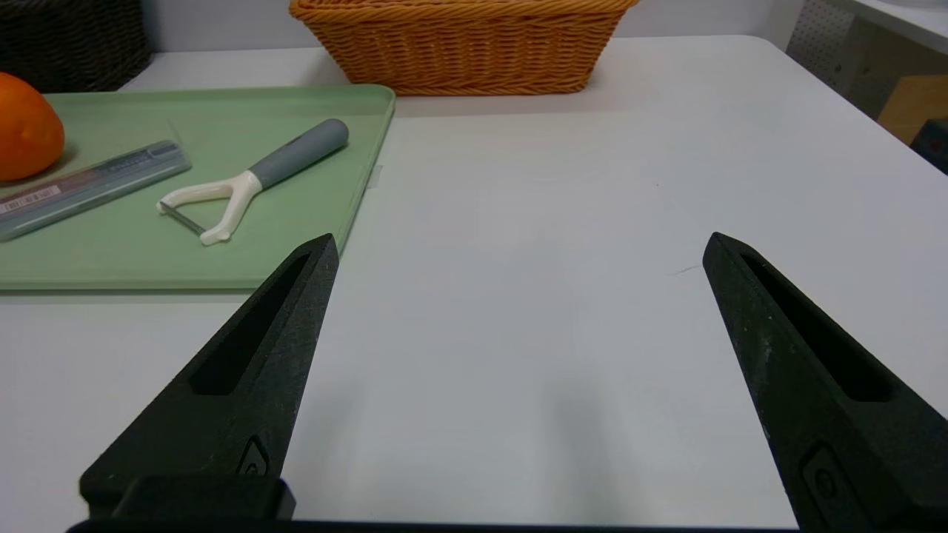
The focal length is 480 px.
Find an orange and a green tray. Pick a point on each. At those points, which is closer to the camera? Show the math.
Orange: pixel (31, 126), depth ~ 34.8 cm
Green tray: pixel (120, 246), depth ~ 30.2 cm
Compare the depths: 30.2 < 34.8
Closer to the camera: green tray
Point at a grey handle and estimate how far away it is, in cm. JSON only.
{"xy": [324, 139], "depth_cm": 36.1}
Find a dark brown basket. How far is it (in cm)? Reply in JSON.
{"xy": [74, 43], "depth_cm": 44.7}
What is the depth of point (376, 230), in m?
0.307
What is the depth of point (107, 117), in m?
0.448
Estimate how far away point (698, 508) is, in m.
0.175
